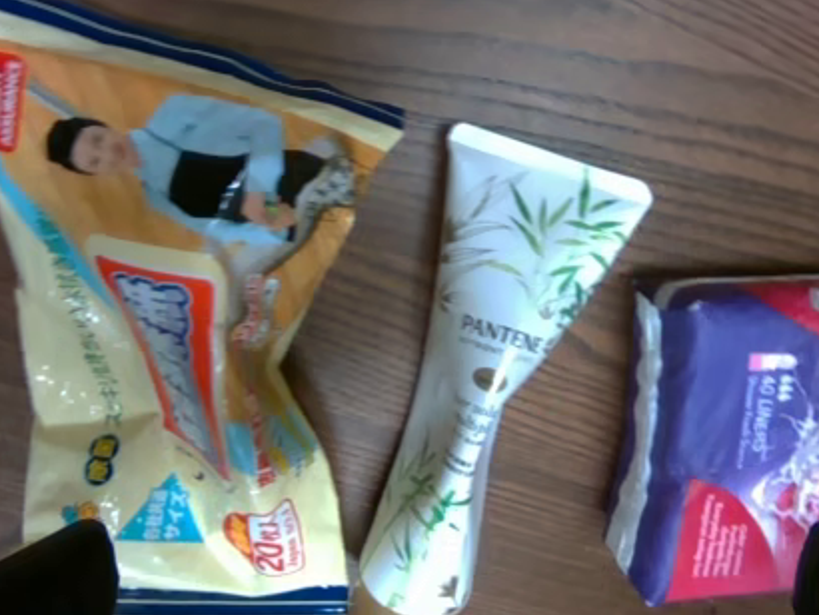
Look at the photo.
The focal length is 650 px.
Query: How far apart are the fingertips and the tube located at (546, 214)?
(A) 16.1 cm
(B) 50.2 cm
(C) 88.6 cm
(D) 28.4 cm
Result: A
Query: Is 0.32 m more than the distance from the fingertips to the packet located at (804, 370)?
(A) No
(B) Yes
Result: B
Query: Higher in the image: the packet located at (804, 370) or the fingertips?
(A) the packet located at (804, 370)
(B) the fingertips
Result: A
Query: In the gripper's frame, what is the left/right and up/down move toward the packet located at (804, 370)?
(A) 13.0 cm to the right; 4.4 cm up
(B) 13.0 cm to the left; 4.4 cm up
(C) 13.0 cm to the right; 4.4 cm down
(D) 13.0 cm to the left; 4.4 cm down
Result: C
